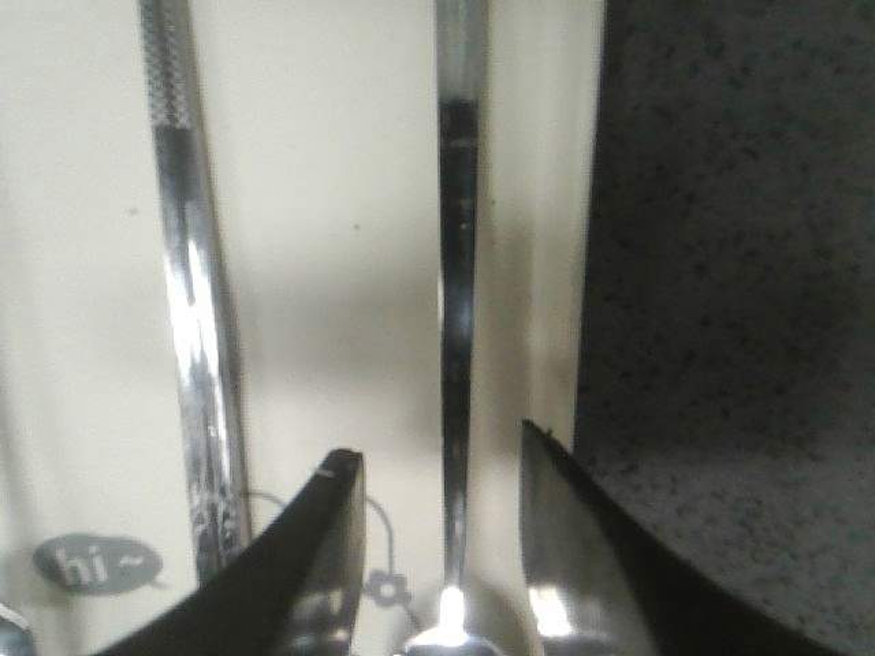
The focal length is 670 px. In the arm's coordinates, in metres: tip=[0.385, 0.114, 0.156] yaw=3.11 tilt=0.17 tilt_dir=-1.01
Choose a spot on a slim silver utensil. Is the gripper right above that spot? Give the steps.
Slim silver utensil: at (193, 267)
Where the gripper would land: (464, 418)
Gap right in the picture ≈ -0.057 m
Gap up in the picture ≈ 0.036 m
Picture right, in the arm's axes = (cos(yaw), sin(yaw)) = (cos(3.11), sin(3.11)) = (-1.000, 0.032)
Picture up, in the arm's axes = (-sin(yaw), cos(yaw)) = (-0.032, -1.000)
Move = gap right · picture right + gap up · picture up = -0.057 · (-1.000, 0.032) + 0.036 · (-0.032, -1.000) = (0.056, -0.038) m
Target = tip + move = (0.385, 0.114) + (0.056, -0.038) = (0.441, 0.076) m
Length of the move = √(0.056² + (-0.038)²) = 0.068 m
Lined up (within 0.02 m)? 0.068 ≥ 0.02, so no
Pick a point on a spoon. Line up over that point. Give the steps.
Spoon: at (460, 108)
Where the gripper would land: (464, 418)
Gap right in the picture ≈ 0.001 m
Gap up in the picture ≈ 0.067 m
Picture right, in the arm's axes = (cos(yaw), sin(yaw)) = (cos(3.11), sin(3.11)) = (-1.000, 0.032)
Picture up, in the arm's axes = (-sin(yaw), cos(yaw)) = (-0.032, -1.000)
Move = gap right · picture right + gap up · picture up = 0.001 · (-1.000, 0.032) + 0.067 · (-0.032, -1.000) = (-0.003, -0.067) m
Target = tip + move = (0.385, 0.114) + (-0.003, -0.067) = (0.382, 0.047) m
Length of the move = √((-0.003)² + (-0.067)²) = 0.067 m
Lined up to begin with (within 0.02 m)? 0.067 ≥ 0.02, so no
